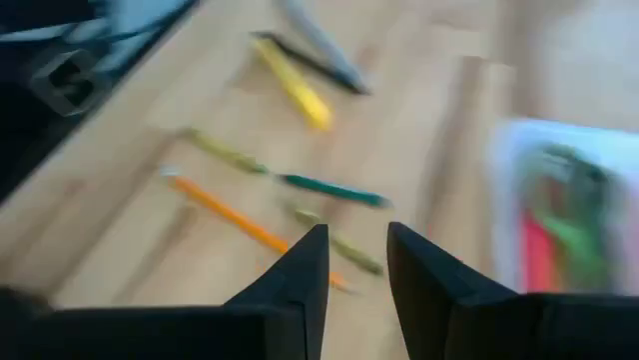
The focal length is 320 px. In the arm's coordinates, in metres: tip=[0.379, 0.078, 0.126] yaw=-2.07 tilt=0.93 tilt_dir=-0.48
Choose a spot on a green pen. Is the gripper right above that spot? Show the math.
Green pen: pixel (329, 188)
Spot straight below the gripper: (345, 313)
Offset right in the image ≈ -0.009 m
Offset up in the image ≈ 0.091 m
Image right, in the arm's axes = (cos(yaw), sin(yaw)) = (cos(-2.07), sin(-2.07)) = (-0.479, -0.878)
Image up, in the arm's axes = (-sin(yaw), cos(yaw)) = (0.878, -0.479)
Move = offset right × image right + offset up × image up = -0.009 × (-0.479, -0.878) + 0.091 × (0.878, -0.479) = (0.084, -0.036) m
Goal = tip + move = (0.379, 0.078) + (0.084, -0.036) = (0.463, 0.042) m
Distance to move = √(0.084² + (-0.036)²) = 0.091 m
Lined up (within 0.02 m)? 0.091 ≥ 0.02, so no
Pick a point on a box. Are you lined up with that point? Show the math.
Box: pixel (564, 204)
Spot straight below the gripper: (345, 313)
Offset right in the image ≈ 0.170 m
Offset up in the image ≈ 0.077 m
Image right, in the arm's axes = (cos(yaw), sin(yaw)) = (cos(-2.07), sin(-2.07)) = (-0.479, -0.878)
Image up, in the arm's axes = (-sin(yaw), cos(yaw)) = (0.878, -0.479)
Move = offset right × image right + offset up × image up = 0.170 × (-0.479, -0.878) + 0.077 × (0.878, -0.479) = (-0.014, -0.186) m
Goal = tip + move = (0.379, 0.078) + (-0.014, -0.186) = (0.365, -0.108) m
Distance to move = √((-0.014)² + (-0.186)²) = 0.187 m
Lined up (within 0.02 m)? 0.187 ≥ 0.02, so no
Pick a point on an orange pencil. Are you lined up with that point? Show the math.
Orange pencil: pixel (229, 214)
Spot straight below the gripper: (345, 313)
Offset right in the image ≈ -0.087 m
Offset up in the image ≈ 0.070 m
Image right, in the arm's axes = (cos(yaw), sin(yaw)) = (cos(-2.07), sin(-2.07)) = (-0.479, -0.878)
Image up, in the arm's axes = (-sin(yaw), cos(yaw)) = (0.878, -0.479)
Move = offset right × image right + offset up × image up = -0.087 × (-0.479, -0.878) + 0.070 × (0.878, -0.479) = (0.103, 0.043) m
Goal = tip + move = (0.379, 0.078) + (0.103, 0.043) = (0.482, 0.121) m
Distance to move = √(0.103² + 0.043²) = 0.112 m
Lined up (within 0.02 m)? 0.112 ≥ 0.02, so no
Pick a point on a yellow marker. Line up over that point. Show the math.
Yellow marker: pixel (295, 90)
Spot straight below the gripper: (345, 313)
Offset right in the image ≈ -0.041 m
Offset up in the image ≈ 0.188 m
Image right, in the arm's axes = (cos(yaw), sin(yaw)) = (cos(-2.07), sin(-2.07)) = (-0.479, -0.878)
Image up, in the arm's axes = (-sin(yaw), cos(yaw)) = (0.878, -0.479)
Move = offset right × image right + offset up × image up = -0.041 × (-0.479, -0.878) + 0.188 × (0.878, -0.479) = (0.185, -0.054) m
Goal = tip + move = (0.379, 0.078) + (0.185, -0.054) = (0.564, 0.024) m
Distance to move = √(0.185² + (-0.054)²) = 0.193 m
Lined up before the move (within 0.02 m)? 0.193 ≥ 0.02, so no
